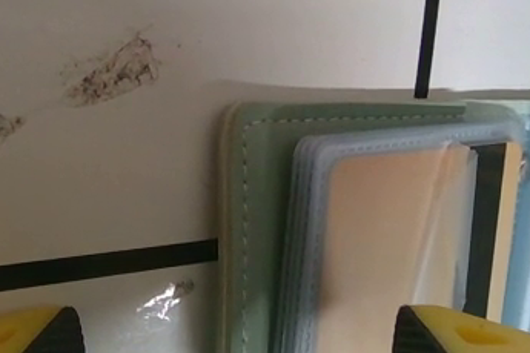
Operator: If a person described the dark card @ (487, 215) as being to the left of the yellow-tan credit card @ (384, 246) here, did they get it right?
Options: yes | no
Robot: no
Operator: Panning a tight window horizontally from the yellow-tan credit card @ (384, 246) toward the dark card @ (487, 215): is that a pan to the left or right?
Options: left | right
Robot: right
